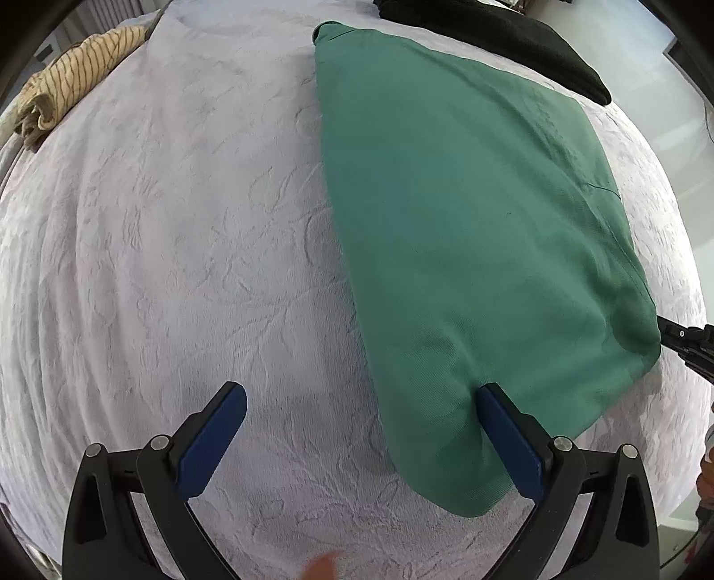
Find the depth of the spot at pixel (x=176, y=366). Report lengths in cm. Number only.
13.3

Find the depth of the spot at pixel (x=263, y=120). Report lengths in cm. Number only.
17.2

Find the depth of the spot at pixel (x=407, y=412). Report lengths in cm. Number only.
12.1

Find the depth of the spot at pixel (x=208, y=245). Report lengths in cm. Number only.
14.9

Find the depth of the spot at pixel (x=264, y=314). Report lengths in cm. Number only.
14.3

Find the depth of the spot at pixel (x=260, y=151). Report lengths in cm. Number only.
16.6

How far off is the spot at pixel (x=367, y=320) from whoever took this picture, in cm? Number only.
13.7

How far is the spot at pixel (x=208, y=245) located from the spot at pixel (x=407, y=412), in cm? Number only.
14.7

